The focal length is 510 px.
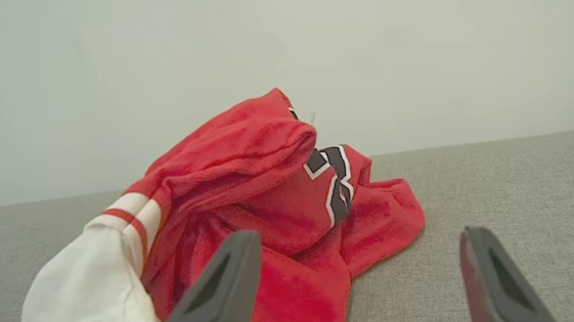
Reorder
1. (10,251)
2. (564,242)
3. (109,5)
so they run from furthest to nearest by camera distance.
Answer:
(109,5) > (10,251) > (564,242)

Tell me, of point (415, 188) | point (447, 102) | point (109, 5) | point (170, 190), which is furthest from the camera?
point (109, 5)

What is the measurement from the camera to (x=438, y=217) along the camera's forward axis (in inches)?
12.78

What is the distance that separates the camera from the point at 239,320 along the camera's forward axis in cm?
9.2

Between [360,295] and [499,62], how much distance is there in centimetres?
41.4

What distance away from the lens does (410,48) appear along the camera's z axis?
0.592m

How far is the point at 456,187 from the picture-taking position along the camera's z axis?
36.1cm

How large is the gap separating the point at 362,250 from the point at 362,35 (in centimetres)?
36.8

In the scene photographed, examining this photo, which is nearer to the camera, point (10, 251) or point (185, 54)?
point (10, 251)

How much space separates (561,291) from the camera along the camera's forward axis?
0.231 metres

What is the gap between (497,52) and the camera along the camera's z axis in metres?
0.569

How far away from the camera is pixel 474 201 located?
1.091ft

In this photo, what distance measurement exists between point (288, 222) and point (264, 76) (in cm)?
40.3

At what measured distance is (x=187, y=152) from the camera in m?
0.248

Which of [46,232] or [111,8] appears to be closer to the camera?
[46,232]

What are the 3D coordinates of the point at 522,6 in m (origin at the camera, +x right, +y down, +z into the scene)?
(0.261, -0.174, 0.547)

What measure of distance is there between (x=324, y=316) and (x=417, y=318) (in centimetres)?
4.8

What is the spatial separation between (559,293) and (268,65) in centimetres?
47.4

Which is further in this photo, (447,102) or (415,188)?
(447,102)

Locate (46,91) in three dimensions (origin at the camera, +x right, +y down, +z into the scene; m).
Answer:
(-0.304, -0.086, 0.722)

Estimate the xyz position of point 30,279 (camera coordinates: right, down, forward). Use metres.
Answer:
(-0.181, 0.086, 0.381)

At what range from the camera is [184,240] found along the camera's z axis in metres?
0.249

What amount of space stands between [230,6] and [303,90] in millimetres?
123
